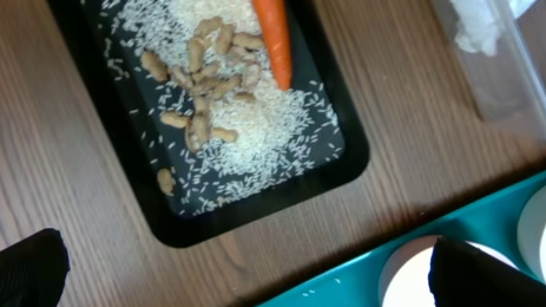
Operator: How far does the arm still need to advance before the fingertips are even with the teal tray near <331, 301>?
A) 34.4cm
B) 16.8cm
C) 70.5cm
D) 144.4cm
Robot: B
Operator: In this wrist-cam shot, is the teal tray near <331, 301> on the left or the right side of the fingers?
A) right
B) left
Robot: A
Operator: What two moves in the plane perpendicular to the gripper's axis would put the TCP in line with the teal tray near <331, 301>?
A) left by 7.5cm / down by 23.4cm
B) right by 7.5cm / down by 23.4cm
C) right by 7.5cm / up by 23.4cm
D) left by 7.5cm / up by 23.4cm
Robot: B
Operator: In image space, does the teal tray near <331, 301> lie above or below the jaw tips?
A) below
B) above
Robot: A
